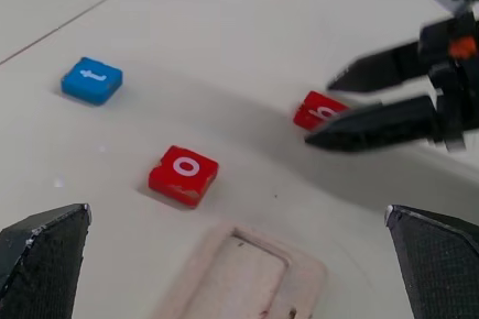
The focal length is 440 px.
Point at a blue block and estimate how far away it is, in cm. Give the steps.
Location: (93, 81)
Opposite edges: (69, 72), (114, 89)
Size in the image = sqrt((114 - 69)^2 + (89 - 72)^2) = 48 px
Physical size: about 3.1 cm
Distance from the camera = focal length * physical size / size in the image = 440 * 3.1 / 48 = 28.4 cm
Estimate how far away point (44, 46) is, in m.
0.31
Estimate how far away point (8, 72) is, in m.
0.29
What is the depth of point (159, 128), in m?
0.27
